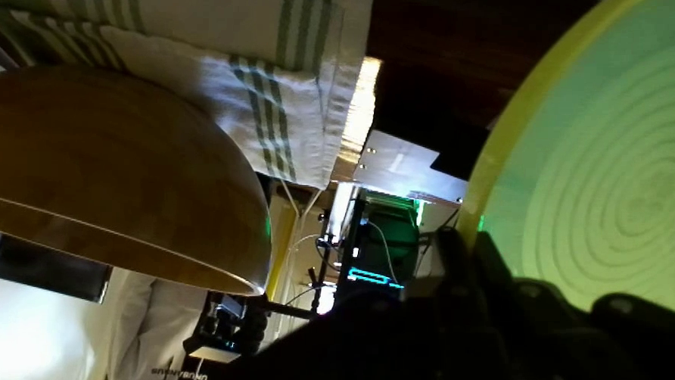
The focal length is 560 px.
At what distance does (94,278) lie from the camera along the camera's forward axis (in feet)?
9.700

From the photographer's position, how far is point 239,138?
502 millimetres

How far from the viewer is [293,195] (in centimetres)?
338.4

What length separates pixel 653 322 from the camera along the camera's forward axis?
4.36 inches

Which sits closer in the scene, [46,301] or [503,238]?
[503,238]

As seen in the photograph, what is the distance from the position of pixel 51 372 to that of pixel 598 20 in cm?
334.6

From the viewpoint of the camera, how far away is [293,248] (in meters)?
3.370

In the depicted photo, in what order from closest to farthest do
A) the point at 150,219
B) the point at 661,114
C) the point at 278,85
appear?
the point at 661,114 < the point at 150,219 < the point at 278,85

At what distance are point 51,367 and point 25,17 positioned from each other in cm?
304.3

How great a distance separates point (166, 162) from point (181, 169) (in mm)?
11

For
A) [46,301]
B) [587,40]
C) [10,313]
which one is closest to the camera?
[587,40]

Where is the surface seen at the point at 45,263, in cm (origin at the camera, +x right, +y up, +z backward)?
(-139.1, -35.0, -268.9)

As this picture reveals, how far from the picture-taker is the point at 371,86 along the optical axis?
15.25 inches

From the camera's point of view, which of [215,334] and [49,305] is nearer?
[215,334]

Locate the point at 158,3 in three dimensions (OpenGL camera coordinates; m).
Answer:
(-0.108, 0.112, -0.343)

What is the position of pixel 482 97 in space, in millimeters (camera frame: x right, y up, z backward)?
(96, 61, -366)

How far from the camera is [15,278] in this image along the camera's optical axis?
2.531 m

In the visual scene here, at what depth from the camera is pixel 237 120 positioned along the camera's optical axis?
1.521 ft

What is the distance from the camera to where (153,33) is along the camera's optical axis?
0.358 metres

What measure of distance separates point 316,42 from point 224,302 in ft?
2.909

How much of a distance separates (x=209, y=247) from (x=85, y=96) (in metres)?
0.124

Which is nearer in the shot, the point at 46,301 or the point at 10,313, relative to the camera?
the point at 10,313

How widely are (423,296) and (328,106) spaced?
0.291 meters
